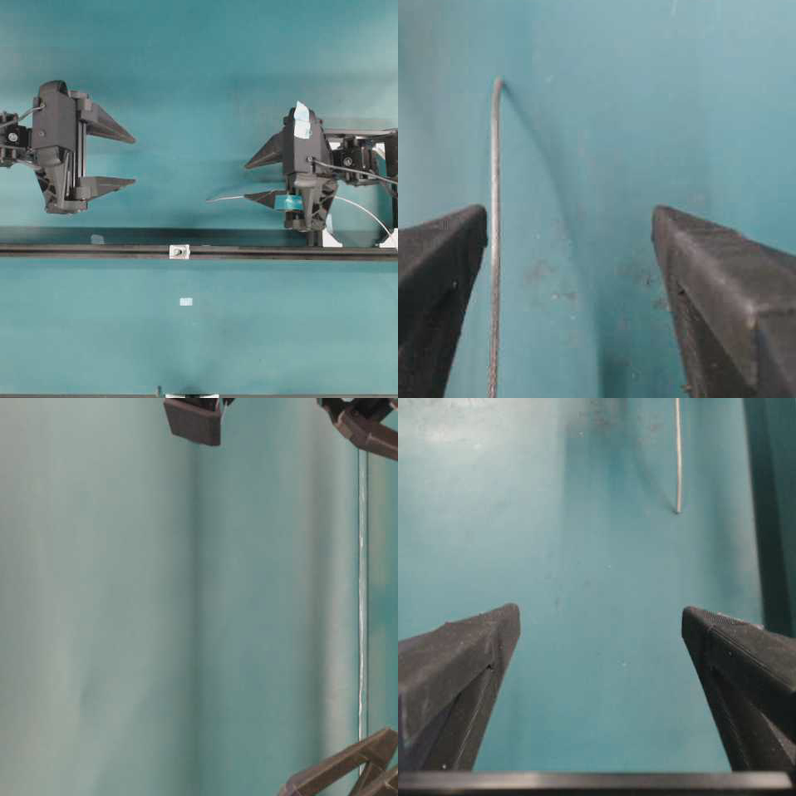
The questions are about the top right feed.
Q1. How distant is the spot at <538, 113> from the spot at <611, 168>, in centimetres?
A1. Around 2.7 centimetres

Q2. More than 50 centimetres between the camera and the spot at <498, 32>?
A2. No

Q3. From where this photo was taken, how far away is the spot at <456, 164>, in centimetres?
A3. Around 21.2 centimetres

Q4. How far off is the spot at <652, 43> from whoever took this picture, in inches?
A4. Around 8.8 inches

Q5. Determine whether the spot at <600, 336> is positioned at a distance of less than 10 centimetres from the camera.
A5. No

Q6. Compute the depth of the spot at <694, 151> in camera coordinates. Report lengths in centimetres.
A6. Around 21.4 centimetres

